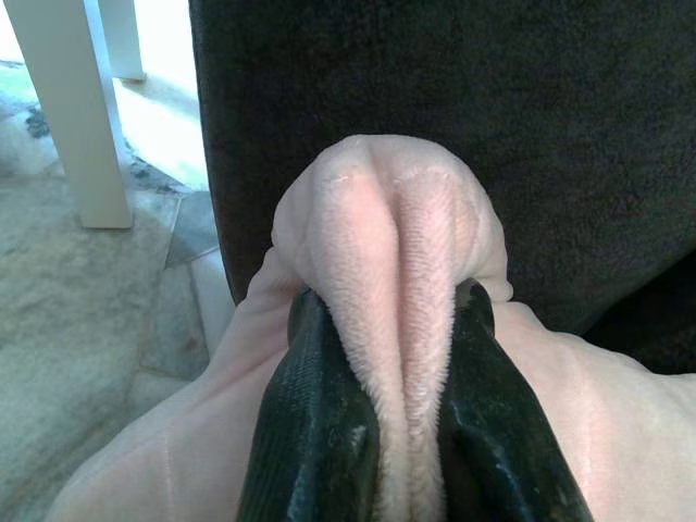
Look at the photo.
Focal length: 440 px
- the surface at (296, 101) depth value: 5.0 in
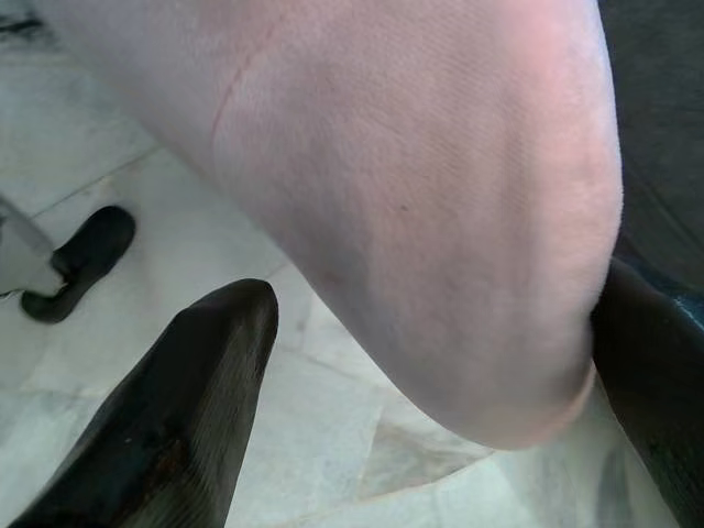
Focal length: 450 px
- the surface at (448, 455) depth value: 27.0 in
